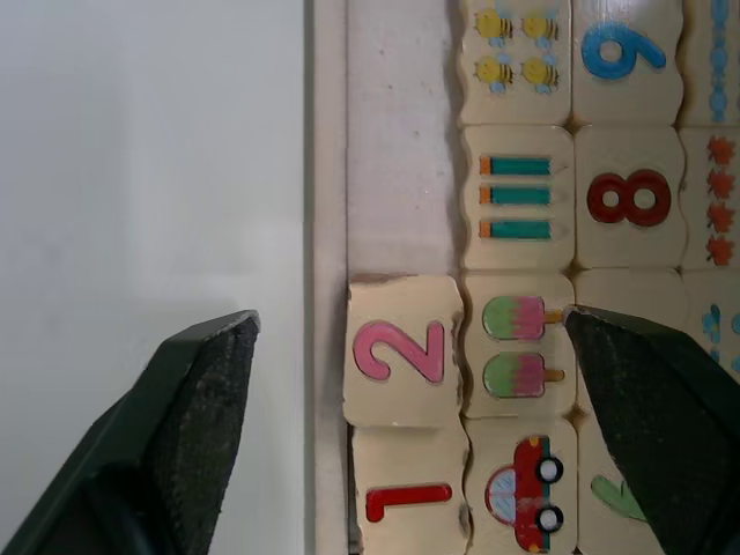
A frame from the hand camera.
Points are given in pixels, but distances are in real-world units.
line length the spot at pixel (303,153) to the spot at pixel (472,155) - 4.2 centimetres
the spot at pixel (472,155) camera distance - 11.3 centimetres
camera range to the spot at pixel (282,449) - 11.3 centimetres
